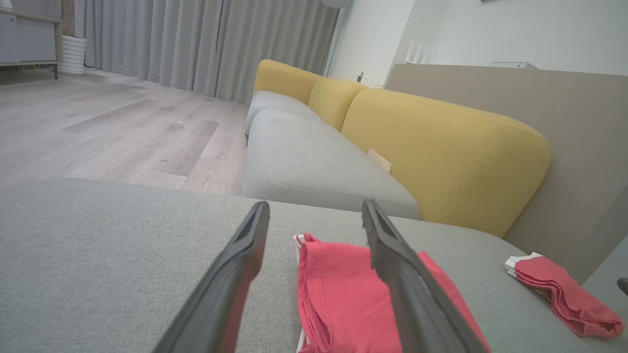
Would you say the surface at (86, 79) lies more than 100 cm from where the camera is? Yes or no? yes
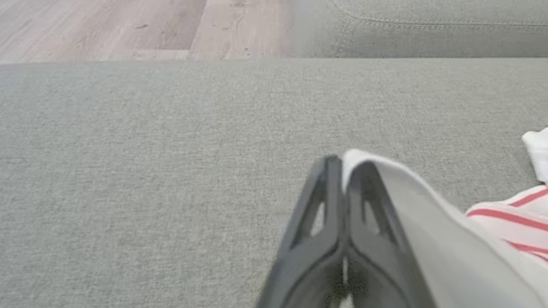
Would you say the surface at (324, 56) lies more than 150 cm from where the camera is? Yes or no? no
